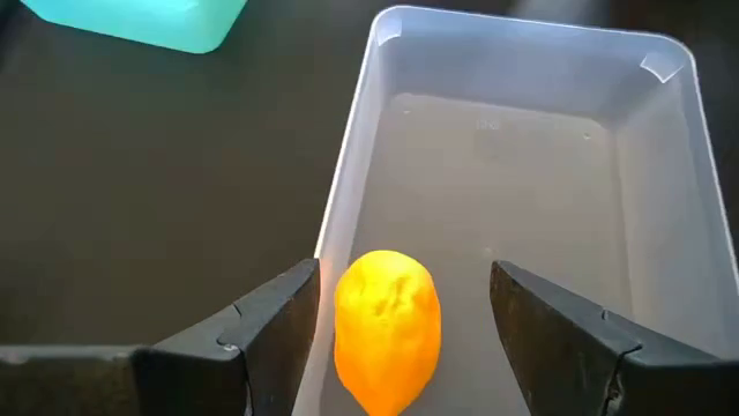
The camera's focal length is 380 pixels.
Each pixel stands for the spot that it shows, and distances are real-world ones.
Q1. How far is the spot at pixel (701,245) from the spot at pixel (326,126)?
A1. roughly 23.0 centimeters

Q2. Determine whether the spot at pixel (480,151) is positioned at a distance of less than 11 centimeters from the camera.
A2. no

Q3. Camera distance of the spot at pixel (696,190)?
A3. roughly 18.9 centimeters

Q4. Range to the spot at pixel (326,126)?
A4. roughly 27.5 centimeters

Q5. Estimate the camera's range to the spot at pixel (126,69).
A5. roughly 29.8 centimeters

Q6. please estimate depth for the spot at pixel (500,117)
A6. roughly 27.5 centimeters

